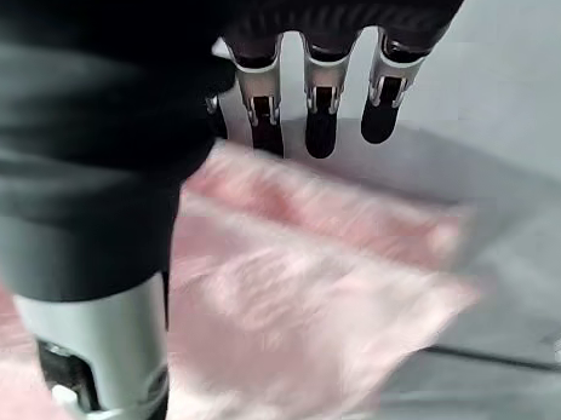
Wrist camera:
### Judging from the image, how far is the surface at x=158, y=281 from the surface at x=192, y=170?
2 centimeters

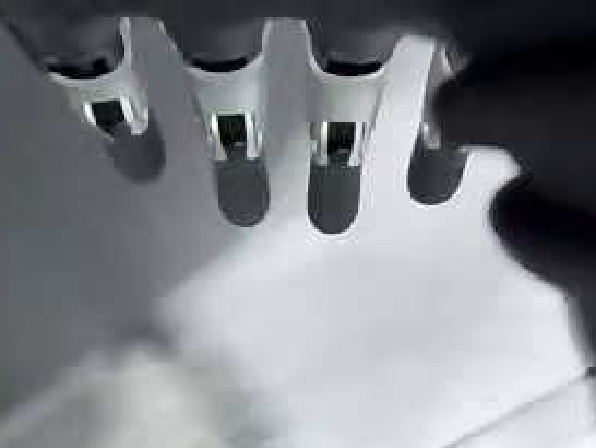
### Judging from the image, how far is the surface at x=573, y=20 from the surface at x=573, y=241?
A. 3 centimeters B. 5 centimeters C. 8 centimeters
A. 3 centimeters

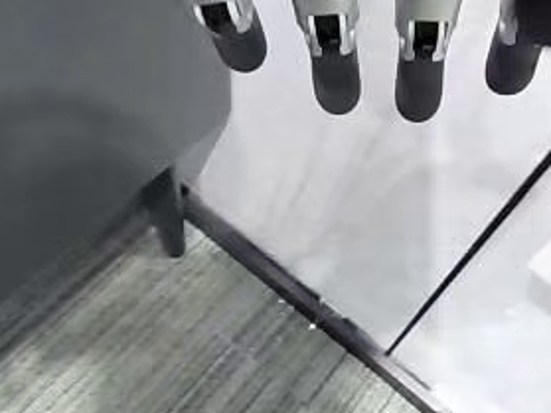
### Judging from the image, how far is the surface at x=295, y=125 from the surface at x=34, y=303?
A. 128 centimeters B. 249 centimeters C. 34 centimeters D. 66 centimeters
C. 34 centimeters

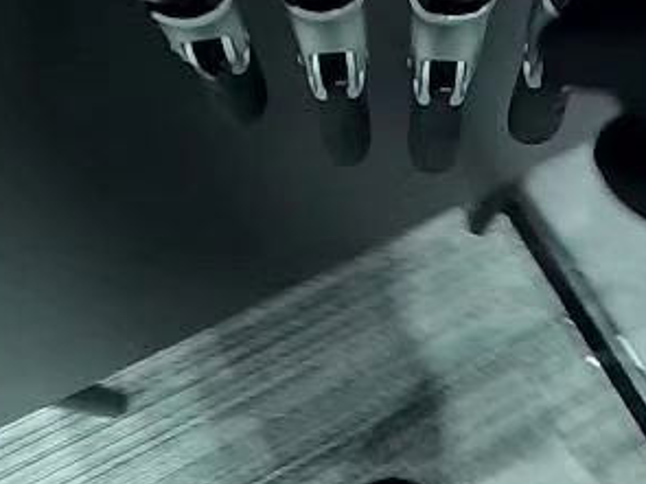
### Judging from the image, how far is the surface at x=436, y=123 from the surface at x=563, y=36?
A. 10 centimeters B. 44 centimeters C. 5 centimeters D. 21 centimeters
A. 10 centimeters

